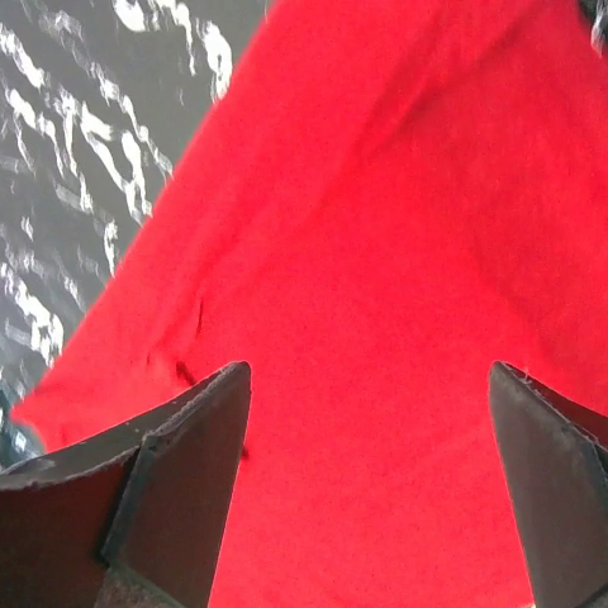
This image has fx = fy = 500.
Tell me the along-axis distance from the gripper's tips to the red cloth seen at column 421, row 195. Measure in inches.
5.9in
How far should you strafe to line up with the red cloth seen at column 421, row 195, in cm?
2.9cm right
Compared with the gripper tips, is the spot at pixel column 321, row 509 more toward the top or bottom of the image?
bottom
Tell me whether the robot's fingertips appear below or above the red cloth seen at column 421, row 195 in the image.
below
